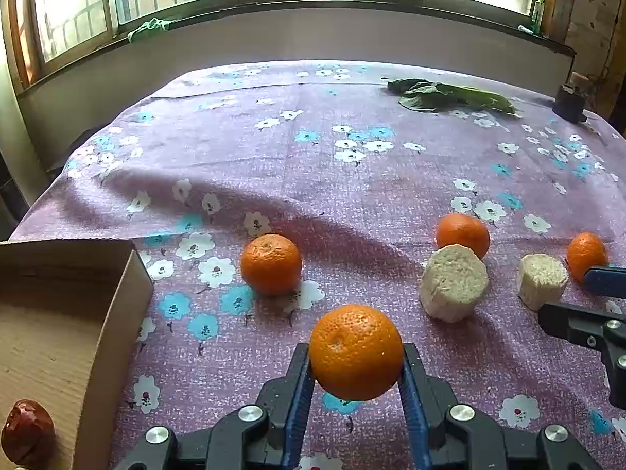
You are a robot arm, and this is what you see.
Which is nearer to the camera, would you say: the orange tangerine at [355, 351] or the purple flowered tablecloth at [357, 169]? orange tangerine
For my lab report, what is the width of the orange tangerine at [355, 351] in centimetres? Digits only. 3.4
